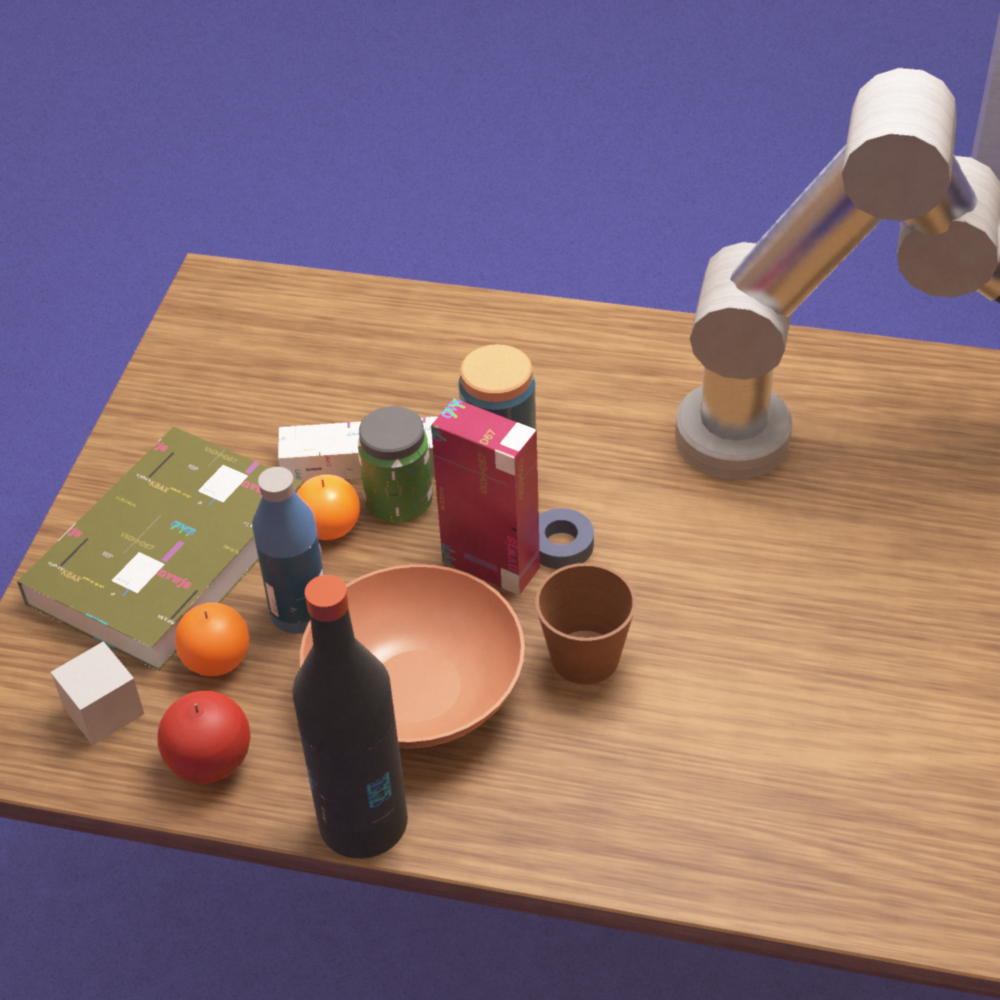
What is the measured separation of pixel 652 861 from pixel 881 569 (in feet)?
1.282

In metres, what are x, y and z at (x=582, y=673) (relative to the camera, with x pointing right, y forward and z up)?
(0.073, 1.552, -0.154)

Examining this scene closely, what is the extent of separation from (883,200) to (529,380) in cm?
36.6

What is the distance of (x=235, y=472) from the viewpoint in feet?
5.636

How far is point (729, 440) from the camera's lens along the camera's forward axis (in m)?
1.726

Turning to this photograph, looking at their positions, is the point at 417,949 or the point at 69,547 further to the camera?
the point at 417,949

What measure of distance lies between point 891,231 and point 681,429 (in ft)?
4.445

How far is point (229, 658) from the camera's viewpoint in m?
1.558

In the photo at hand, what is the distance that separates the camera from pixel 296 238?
2.988 m

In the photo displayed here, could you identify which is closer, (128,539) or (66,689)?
(66,689)

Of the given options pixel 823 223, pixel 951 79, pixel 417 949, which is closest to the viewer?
pixel 823 223

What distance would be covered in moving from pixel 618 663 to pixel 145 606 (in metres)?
0.437

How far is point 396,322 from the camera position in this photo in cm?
191.7

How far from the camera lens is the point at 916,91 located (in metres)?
1.455

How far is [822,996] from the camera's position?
2002 millimetres

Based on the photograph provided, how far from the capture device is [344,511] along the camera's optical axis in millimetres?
1665

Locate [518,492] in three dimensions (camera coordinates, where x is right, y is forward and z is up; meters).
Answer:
(0.016, 1.546, 0.007)

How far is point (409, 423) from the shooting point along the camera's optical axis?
166.0cm

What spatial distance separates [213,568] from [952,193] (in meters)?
0.747

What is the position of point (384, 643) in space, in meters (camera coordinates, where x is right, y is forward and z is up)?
(-0.106, 1.600, -0.132)

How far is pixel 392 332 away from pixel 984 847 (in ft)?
2.753

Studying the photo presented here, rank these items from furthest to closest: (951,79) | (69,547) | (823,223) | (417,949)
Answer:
(951,79), (417,949), (69,547), (823,223)
